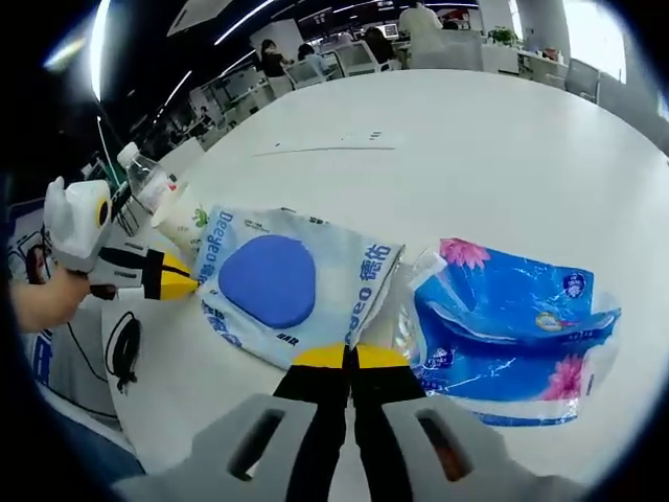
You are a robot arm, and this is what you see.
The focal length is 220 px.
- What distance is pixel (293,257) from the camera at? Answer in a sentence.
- From the viewpoint of this photo, pixel (293,257) is 16.9 cm away.
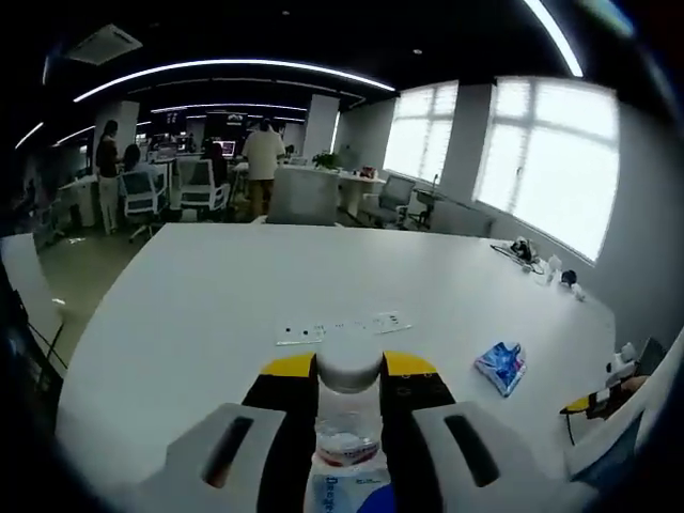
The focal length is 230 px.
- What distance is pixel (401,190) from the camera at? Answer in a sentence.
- From the viewpoint of this photo, pixel (401,190) is 298.5 cm away.
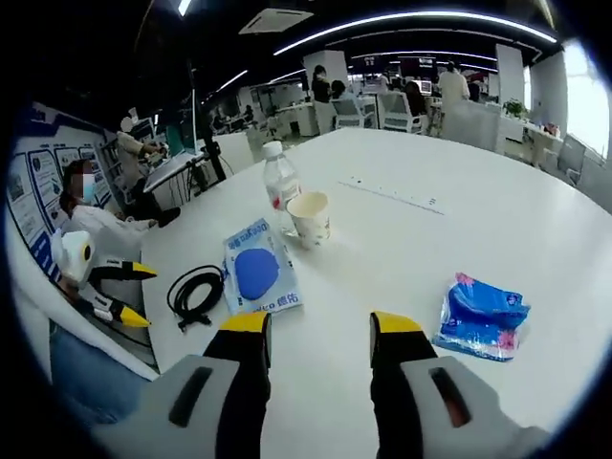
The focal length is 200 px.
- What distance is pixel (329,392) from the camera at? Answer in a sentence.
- From the viewpoint of this photo, pixel (329,392) is 16.1 cm away.
